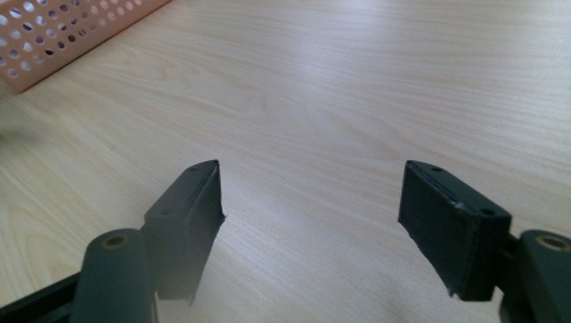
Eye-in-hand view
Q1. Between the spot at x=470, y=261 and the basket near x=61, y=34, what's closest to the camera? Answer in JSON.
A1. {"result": "spot at x=470, y=261"}

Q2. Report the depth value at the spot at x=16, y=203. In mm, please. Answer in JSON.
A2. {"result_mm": 223}

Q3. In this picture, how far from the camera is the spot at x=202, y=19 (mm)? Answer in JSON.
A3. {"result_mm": 378}

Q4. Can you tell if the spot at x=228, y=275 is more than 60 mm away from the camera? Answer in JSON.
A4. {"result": true}

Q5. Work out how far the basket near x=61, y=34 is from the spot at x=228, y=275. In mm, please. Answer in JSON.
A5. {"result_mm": 380}

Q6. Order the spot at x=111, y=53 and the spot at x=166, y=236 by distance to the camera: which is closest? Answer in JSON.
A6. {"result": "spot at x=166, y=236"}

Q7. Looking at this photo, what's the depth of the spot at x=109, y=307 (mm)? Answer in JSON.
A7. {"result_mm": 47}

